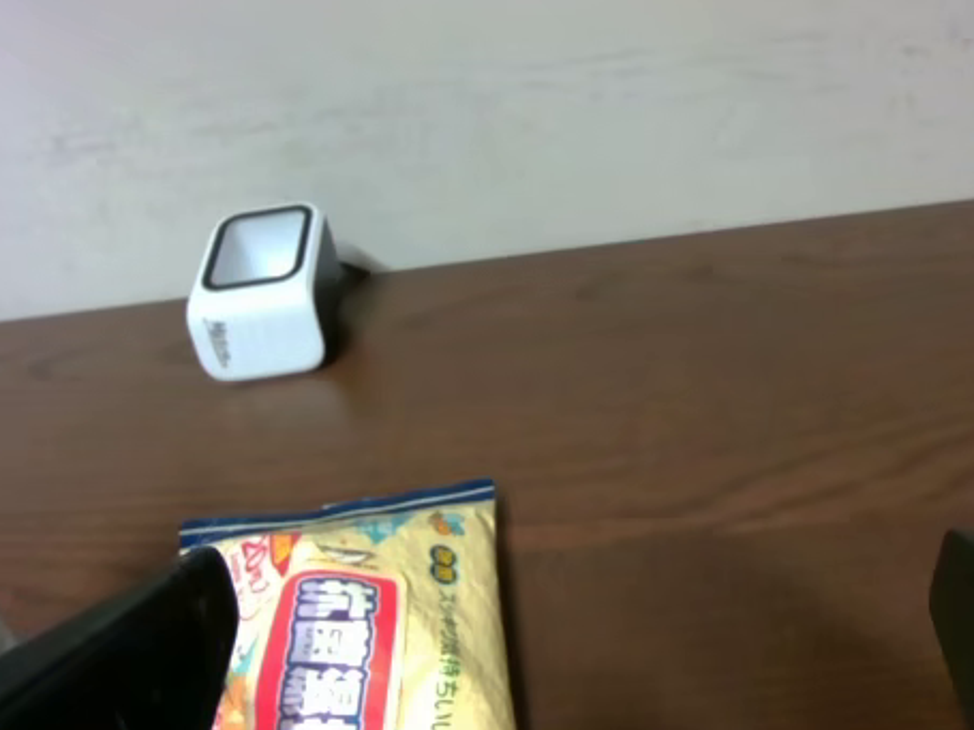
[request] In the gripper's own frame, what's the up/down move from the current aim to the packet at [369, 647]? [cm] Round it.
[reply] down by 12
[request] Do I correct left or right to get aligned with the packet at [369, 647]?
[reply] left
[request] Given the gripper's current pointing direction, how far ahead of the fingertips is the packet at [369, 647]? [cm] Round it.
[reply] 10
